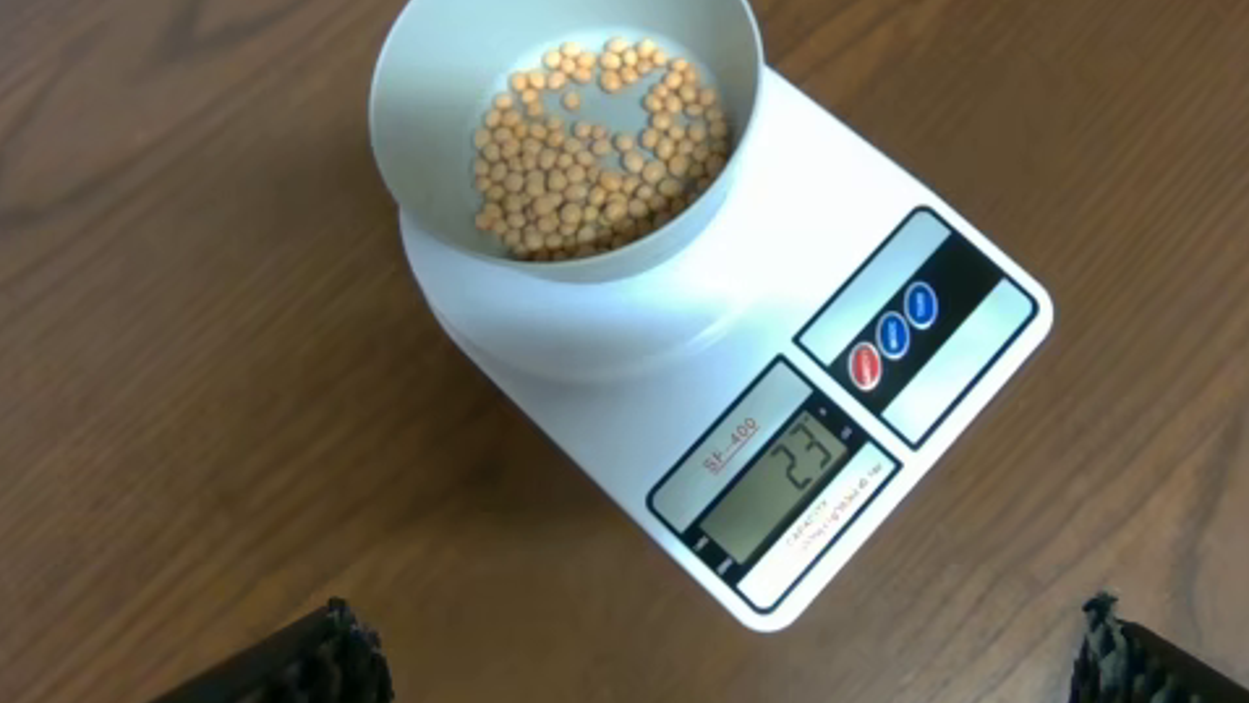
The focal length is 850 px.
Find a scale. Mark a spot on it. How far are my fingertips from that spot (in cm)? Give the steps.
Where the fingertips would meet: at (726, 666), depth ≈ 9.5 cm
Scale: at (759, 380), depth ≈ 28.7 cm
Forward = object depth - fingertip depth = 28.7 - 9.5 = 19.2 cm
Right of the fingertips ≈ 0.9 cm
Down from the fingertips ≈ -2.9 cm
Distance = √(forward² + right² + down²) = √(19.2² + 0.9² + (-2.9)²) = 19.4 cm
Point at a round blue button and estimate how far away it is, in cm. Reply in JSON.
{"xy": [921, 296], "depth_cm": 29.1}
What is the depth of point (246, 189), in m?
0.349
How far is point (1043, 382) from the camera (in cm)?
29.9
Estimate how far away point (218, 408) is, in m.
0.324
